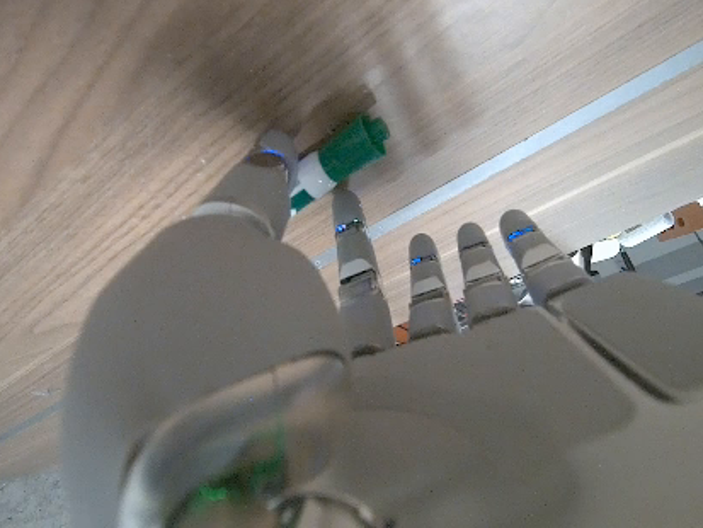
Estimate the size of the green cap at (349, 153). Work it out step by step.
Actual span ≈ 2.8 cm
Edges: (326, 173), (383, 125)
Span in the image = sqrt((383 - 326)^2 + (173 - 125)^2) = 75 px
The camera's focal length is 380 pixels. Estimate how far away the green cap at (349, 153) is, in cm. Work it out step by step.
Depth = focal length * actual span / span in the image = 380 * 2.8 / 75 = 14.2 cm
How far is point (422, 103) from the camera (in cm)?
15.6
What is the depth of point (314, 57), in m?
0.124
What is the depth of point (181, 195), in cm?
16.6
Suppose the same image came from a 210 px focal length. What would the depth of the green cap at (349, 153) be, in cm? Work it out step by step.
Depth = focal length * actual span / span in the image = 210 * 2.8 / 75 = 7.8 cm
